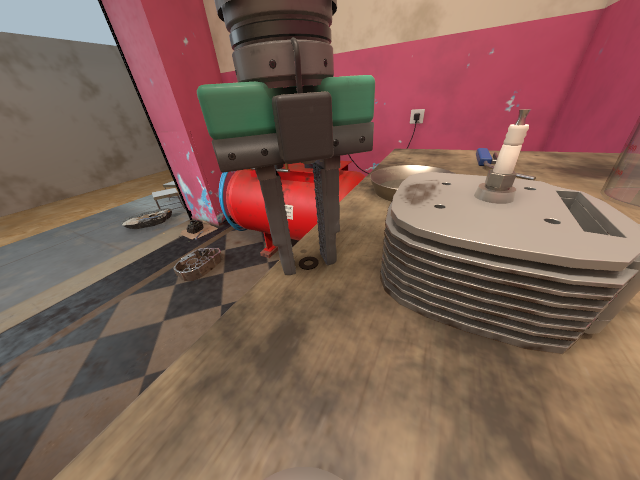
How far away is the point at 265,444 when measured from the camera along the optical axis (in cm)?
11.3

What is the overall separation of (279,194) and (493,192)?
0.161 m

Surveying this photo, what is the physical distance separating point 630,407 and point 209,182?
2424 mm

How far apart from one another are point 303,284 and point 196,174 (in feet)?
7.422

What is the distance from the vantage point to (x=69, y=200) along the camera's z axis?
11.146 ft

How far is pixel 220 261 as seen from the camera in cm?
178.1

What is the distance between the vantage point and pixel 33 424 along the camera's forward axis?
917 millimetres

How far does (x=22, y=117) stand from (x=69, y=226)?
188.5cm

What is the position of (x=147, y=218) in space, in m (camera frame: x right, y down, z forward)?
(-1.818, -0.227, 2.365)

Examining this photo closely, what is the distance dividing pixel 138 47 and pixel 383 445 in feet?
8.319

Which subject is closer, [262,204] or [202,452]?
[202,452]

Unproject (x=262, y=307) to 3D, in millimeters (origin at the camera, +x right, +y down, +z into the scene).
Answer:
(-48, 57, 189)

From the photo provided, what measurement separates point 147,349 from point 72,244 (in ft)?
6.300

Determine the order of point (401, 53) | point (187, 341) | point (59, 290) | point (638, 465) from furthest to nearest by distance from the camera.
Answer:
point (59, 290) > point (401, 53) > point (187, 341) > point (638, 465)

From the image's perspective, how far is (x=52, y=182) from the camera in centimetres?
333.5

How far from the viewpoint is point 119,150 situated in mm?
3952

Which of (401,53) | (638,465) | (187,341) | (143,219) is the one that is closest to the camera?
(638,465)

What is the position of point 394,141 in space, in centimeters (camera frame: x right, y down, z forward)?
(54.8, -72.5, 165.1)

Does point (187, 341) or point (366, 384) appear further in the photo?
point (187, 341)

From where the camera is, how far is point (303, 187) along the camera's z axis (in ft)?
4.512

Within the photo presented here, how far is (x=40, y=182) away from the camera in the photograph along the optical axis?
10.611 feet

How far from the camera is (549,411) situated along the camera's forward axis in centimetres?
11.6

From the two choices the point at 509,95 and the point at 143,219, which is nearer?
the point at 509,95
